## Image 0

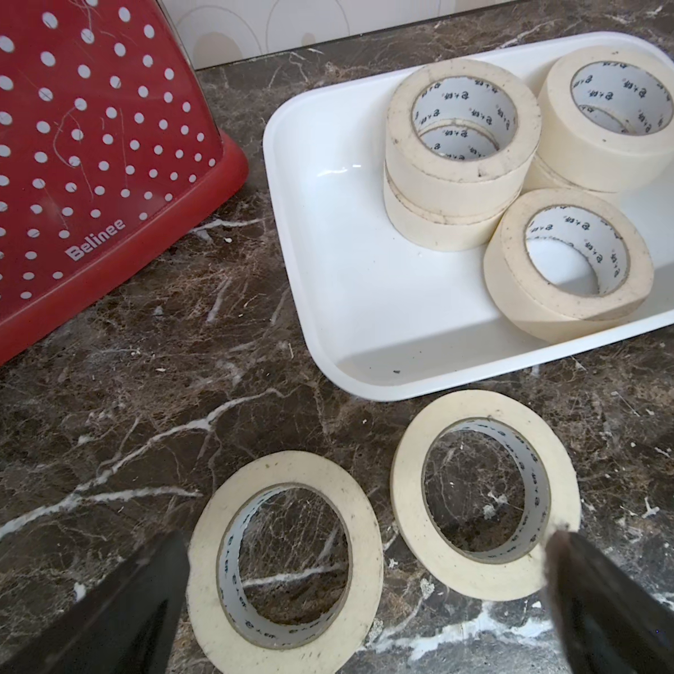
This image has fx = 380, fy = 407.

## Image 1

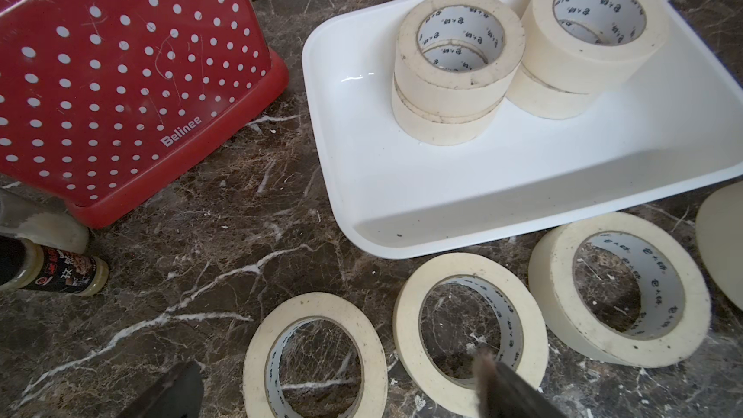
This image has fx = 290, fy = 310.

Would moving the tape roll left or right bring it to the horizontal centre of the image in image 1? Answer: Left
